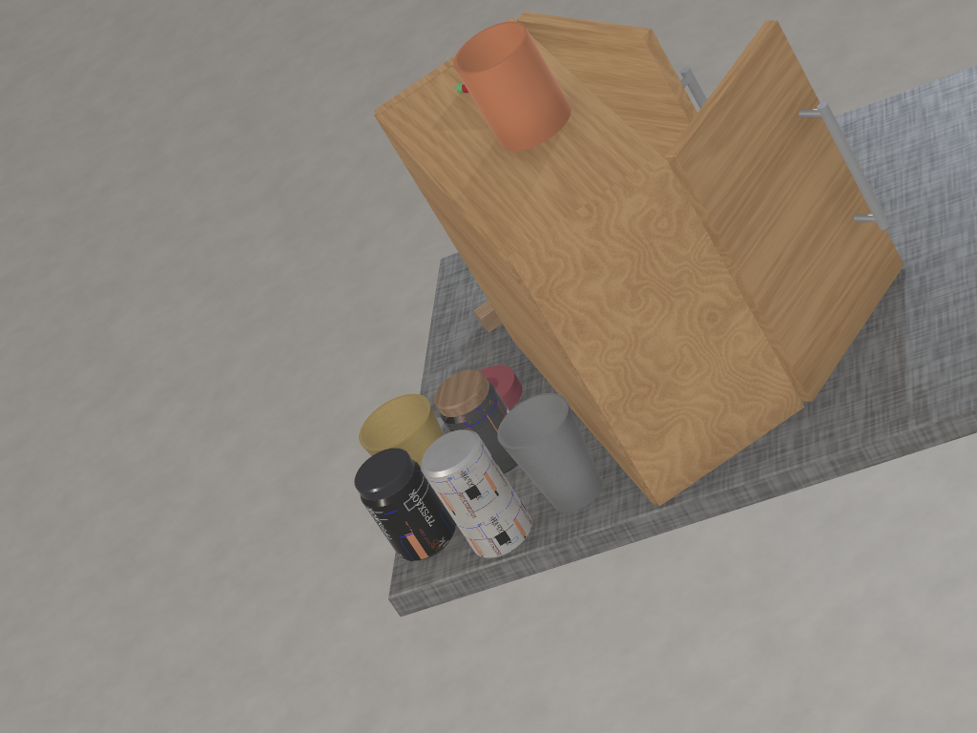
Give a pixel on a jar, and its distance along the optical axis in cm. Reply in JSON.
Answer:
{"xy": [474, 411], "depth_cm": 322.5}

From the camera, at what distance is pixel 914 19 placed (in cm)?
516.5

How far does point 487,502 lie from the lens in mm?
3128

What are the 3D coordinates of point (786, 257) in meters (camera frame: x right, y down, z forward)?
(0.287, -0.105, 3.075)

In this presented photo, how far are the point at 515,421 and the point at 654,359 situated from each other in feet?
0.640

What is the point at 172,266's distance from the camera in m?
5.713

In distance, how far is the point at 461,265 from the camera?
11.868 feet

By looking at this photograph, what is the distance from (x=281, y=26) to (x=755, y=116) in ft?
10.819

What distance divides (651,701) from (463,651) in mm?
370

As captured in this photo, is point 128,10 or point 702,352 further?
point 128,10

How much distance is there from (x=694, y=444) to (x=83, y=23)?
3822mm

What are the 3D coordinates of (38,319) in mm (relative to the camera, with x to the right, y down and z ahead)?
(-816, -86, 5801)

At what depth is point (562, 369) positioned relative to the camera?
311.0 cm

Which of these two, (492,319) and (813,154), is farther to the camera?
(492,319)

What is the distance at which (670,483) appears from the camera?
310.3cm

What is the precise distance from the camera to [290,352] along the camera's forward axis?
5301 millimetres

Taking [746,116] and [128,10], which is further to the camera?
[128,10]

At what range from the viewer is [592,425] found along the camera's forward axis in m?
3.196
